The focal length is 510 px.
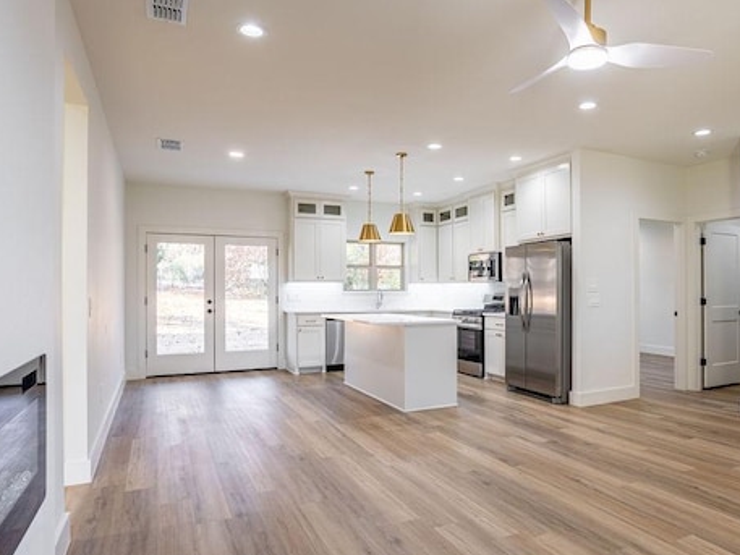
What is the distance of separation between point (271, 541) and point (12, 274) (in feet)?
5.98

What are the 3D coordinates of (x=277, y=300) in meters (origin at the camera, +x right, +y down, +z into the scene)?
(-1.43, 0.36, 8.25)

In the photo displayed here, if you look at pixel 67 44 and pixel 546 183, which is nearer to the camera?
pixel 67 44

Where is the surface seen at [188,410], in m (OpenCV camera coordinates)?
(-1.88, 1.40, 5.58)

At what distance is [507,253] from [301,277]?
327 cm

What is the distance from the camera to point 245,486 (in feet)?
11.2

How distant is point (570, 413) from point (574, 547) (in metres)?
2.84

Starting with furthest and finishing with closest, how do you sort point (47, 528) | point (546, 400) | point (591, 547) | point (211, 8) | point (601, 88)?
point (546, 400) > point (601, 88) > point (211, 8) > point (591, 547) > point (47, 528)

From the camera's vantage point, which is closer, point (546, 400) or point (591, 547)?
point (591, 547)

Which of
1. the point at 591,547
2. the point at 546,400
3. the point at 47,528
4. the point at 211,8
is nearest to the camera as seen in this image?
the point at 47,528

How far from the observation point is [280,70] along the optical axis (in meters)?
3.60

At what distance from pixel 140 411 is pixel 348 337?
98.2 inches

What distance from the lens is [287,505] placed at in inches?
121

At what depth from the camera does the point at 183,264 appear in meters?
7.80

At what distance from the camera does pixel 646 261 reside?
9271 mm

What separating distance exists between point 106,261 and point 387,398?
302 centimetres

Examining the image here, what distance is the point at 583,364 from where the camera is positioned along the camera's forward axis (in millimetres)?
5434

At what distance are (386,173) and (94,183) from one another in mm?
3688

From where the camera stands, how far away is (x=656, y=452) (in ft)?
12.4

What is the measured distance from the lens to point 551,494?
10.0 feet

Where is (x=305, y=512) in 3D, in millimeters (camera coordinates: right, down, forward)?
(-361, 1347, 2977)

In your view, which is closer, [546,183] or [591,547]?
[591,547]

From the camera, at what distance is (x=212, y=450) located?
164 inches
